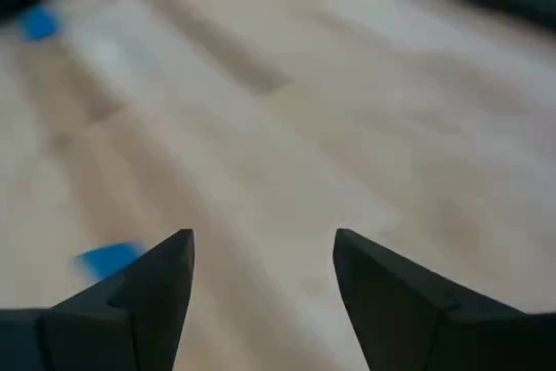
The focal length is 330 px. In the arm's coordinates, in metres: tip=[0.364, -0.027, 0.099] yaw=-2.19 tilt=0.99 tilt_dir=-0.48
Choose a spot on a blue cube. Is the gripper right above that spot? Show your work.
Blue cube: at (109, 259)
Going straight down, the gripper lands at: (288, 321)
Error right in the image ≈ -0.120 m
Error up in the image ≈ 0.044 m
Image right, in the arm's axes = (cos(yaw), sin(yaw)) = (cos(-2.19), sin(-2.19)) = (-0.580, -0.814)
Image up, in the arm's axes = (-sin(yaw), cos(yaw)) = (0.814, -0.580)
Move = error right · image right + error up · image up = -0.120 · (-0.580, -0.814) + 0.044 · (0.814, -0.580) = (0.105, 0.072) m
New position = tip + move = (0.364, -0.027) + (0.105, 0.072) = (0.469, 0.045) m
Distance to move = √(0.105² + 0.072²) = 0.127 m
Lined up (within 0.02 m)? 0.127 ≥ 0.02, so no
